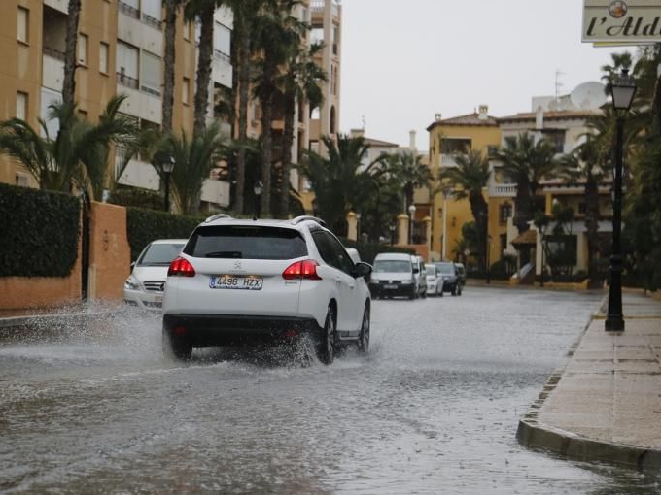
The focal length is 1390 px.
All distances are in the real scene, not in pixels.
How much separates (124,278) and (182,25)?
27547mm

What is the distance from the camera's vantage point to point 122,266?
3865cm

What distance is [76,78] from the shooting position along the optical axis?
5243 centimetres

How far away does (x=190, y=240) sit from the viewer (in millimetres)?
16420

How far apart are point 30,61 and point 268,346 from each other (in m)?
33.0

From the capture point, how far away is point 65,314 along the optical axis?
29911 millimetres

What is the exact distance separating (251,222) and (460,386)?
3204 mm

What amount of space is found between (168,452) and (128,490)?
59.4 inches

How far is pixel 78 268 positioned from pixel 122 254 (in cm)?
288

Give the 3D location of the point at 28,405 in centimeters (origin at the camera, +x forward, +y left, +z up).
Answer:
(1136, 247, -129)

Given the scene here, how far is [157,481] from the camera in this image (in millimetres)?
7755

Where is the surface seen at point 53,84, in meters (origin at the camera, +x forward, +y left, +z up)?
(49.20, 9.79, 5.76)

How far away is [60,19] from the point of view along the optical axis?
165 feet

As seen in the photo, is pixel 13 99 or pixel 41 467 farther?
pixel 13 99

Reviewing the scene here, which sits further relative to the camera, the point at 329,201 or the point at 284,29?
the point at 329,201

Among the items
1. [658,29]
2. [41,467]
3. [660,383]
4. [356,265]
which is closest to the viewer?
[41,467]

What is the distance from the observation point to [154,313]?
28264 millimetres

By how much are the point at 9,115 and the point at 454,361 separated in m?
29.9

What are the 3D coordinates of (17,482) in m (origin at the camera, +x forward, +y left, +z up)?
(7.51, 1.69, -1.28)

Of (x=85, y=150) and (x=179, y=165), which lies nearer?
(x=85, y=150)

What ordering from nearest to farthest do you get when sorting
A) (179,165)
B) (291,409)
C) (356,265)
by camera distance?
1. (291,409)
2. (356,265)
3. (179,165)

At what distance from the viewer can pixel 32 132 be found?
35.0 m

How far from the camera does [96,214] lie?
3631cm
